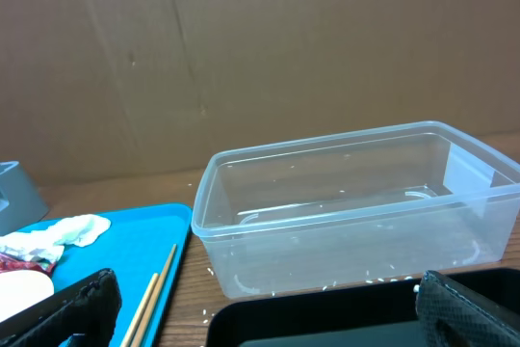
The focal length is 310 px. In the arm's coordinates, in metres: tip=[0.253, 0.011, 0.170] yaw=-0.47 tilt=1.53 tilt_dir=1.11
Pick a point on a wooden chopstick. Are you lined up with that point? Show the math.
Wooden chopstick: at (157, 290)
Going straight down, the gripper lands: below the image
Error right in the image ≈ -0.150 m
Error up in the image ≈ 0.178 m
Image right, in the arm's axes = (cos(yaw), sin(yaw)) = (cos(-0.47), sin(-0.47)) = (0.892, -0.453)
Image up, in the arm's axes = (-sin(yaw), cos(yaw)) = (0.453, 0.892)
Move = error right × image right + error up × image up = -0.150 × (0.892, -0.453) + 0.178 × (0.453, 0.892) = (-0.053, 0.227) m
Goal = tip + move = (0.253, 0.011) + (-0.053, 0.227) = (0.200, 0.238) m
Length of the move = √((-0.053)² + 0.227²) = 0.233 m
Lined up (within 0.02 m)? 0.233 ≥ 0.02, so no
